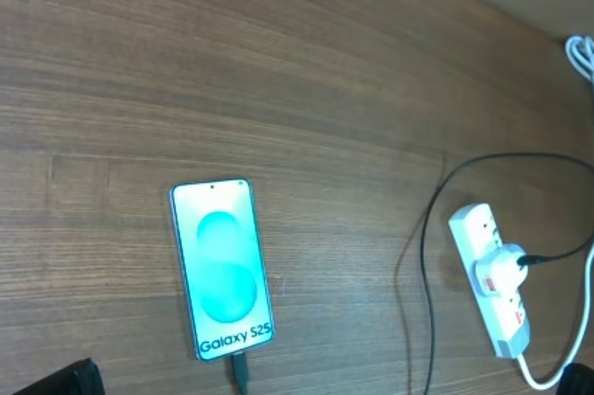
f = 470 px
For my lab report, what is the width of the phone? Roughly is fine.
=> approx. 0.07 meters
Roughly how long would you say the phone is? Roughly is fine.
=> approx. 0.14 meters
